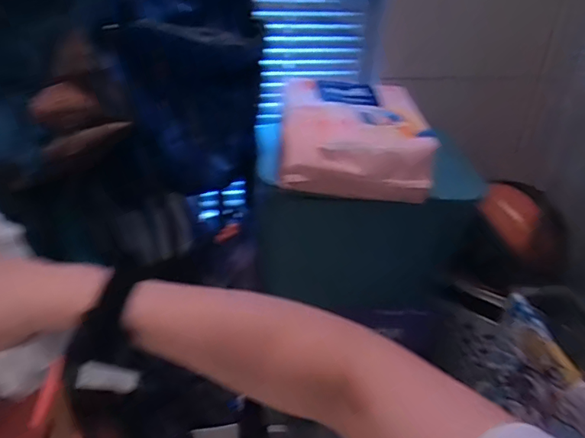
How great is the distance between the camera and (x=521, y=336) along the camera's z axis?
2.314 feet

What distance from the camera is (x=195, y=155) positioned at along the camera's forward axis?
0.724 metres

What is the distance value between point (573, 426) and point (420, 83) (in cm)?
91.8

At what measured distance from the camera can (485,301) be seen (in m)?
0.891

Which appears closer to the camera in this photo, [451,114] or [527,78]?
[527,78]

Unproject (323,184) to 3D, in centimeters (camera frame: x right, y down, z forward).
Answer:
(4.2, -4.7, 65.7)

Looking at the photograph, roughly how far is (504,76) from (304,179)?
0.630 meters

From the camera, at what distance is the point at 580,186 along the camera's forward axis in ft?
3.449

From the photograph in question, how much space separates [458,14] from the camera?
1.032 meters

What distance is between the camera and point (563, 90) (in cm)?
89.6

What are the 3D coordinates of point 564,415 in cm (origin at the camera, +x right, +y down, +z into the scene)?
(34.2, 24.7, 61.0)

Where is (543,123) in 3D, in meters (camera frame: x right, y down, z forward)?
(0.525, -0.201, 1.015)

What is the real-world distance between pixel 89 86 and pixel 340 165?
0.325 m

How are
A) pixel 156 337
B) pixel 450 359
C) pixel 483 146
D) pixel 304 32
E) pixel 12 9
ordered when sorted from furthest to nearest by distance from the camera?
pixel 483 146, pixel 450 359, pixel 304 32, pixel 12 9, pixel 156 337

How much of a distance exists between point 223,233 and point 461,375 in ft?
1.975

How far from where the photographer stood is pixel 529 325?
0.690m

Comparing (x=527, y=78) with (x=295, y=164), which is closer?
(x=295, y=164)

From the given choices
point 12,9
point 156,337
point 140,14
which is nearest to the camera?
point 156,337

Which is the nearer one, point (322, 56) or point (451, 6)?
point (322, 56)

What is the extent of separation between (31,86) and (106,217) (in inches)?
8.76

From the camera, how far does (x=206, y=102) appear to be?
2.289 feet

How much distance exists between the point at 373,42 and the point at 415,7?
0.274m

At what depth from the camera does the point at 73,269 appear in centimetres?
31.7
